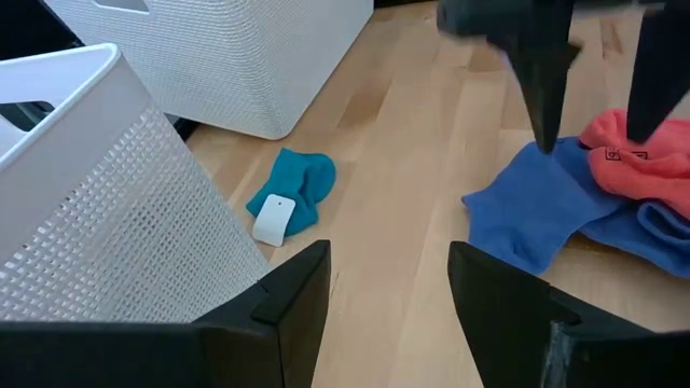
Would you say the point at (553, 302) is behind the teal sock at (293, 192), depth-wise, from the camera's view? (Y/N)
N.
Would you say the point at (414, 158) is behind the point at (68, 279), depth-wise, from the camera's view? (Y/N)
Y.
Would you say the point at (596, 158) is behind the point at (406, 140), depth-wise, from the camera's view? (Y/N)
N.
